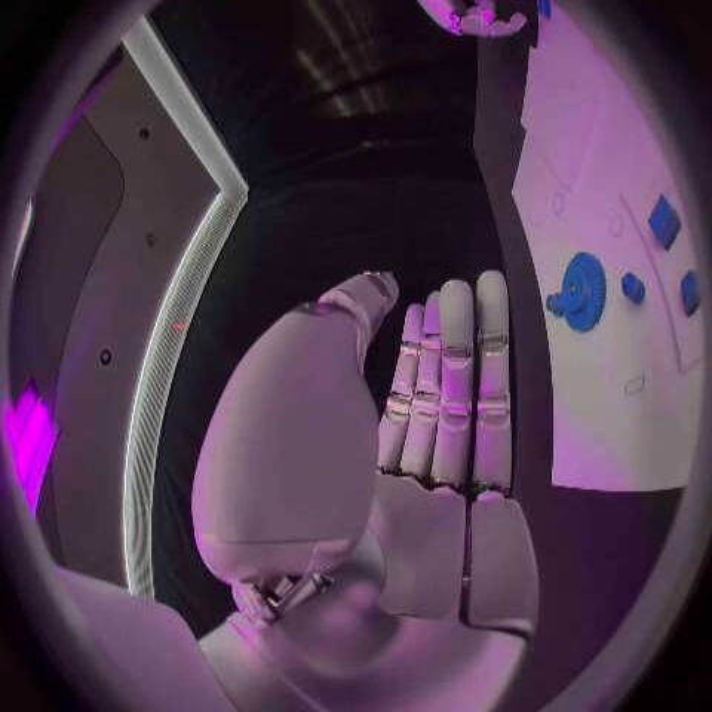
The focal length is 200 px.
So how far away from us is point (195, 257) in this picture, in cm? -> It's 103.0 cm away.
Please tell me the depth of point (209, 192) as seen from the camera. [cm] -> Maybe 101.0 cm.
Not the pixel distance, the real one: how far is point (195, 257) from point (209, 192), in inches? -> The distance is about 15.9 in.
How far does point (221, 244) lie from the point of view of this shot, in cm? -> It's about 120.0 cm away.
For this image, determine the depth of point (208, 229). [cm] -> I'd say 107.2 cm.
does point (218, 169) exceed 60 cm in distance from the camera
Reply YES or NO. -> YES
